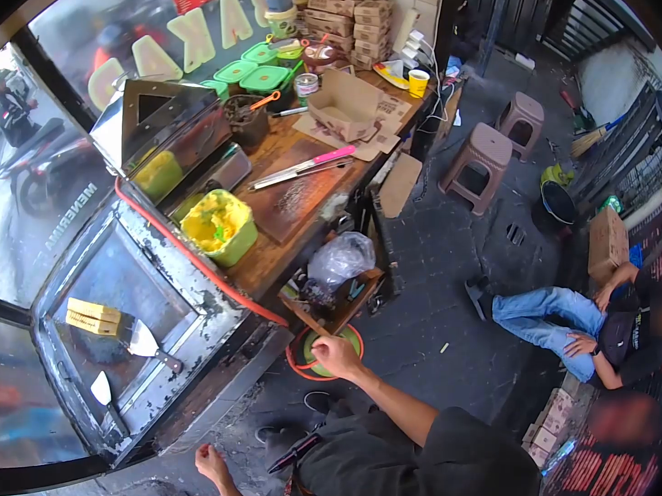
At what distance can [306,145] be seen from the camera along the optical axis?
0.809 metres

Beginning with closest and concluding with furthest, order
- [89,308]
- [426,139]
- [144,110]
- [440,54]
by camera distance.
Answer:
[144,110], [89,308], [440,54], [426,139]

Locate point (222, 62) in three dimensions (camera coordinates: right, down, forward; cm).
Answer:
(-39.9, -72.7, 85.8)

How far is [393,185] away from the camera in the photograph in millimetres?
1239

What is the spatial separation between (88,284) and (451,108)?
6.228 feet

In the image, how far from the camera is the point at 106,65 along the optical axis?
0.475 metres

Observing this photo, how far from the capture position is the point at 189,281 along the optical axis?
0.652 metres

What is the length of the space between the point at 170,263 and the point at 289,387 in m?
0.982

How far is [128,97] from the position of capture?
449 mm

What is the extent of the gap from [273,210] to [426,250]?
3.937 ft

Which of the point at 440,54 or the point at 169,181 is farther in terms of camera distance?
the point at 440,54

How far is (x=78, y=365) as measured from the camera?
54.5cm

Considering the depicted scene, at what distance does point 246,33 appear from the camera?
0.830 metres

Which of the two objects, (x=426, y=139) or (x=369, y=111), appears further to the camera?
(x=426, y=139)

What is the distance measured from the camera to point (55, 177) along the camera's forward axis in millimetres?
1276

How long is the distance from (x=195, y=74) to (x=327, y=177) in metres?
0.673

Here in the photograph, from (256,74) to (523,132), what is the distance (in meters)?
2.119

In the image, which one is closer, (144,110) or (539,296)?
(144,110)

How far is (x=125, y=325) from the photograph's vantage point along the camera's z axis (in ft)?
2.049

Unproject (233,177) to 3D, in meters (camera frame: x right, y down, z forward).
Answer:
(-0.267, -0.197, 0.727)

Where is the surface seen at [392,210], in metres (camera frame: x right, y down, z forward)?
(0.267, -0.161, 1.195)

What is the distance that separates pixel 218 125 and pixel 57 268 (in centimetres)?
81.9

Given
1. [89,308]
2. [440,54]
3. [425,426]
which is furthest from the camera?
[440,54]
